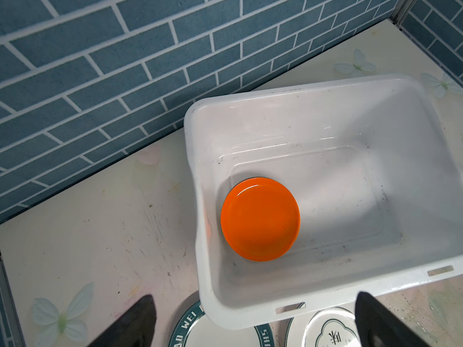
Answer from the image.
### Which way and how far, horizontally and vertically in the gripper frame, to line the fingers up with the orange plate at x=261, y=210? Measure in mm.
The in-plane displacement from the gripper axis to the orange plate at x=261, y=210 amounts to 18 mm to the right and 145 mm down.

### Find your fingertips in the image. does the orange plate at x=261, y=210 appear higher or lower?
The orange plate at x=261, y=210 is higher in the image.

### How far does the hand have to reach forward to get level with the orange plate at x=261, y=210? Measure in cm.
28 cm in the pointing direction.

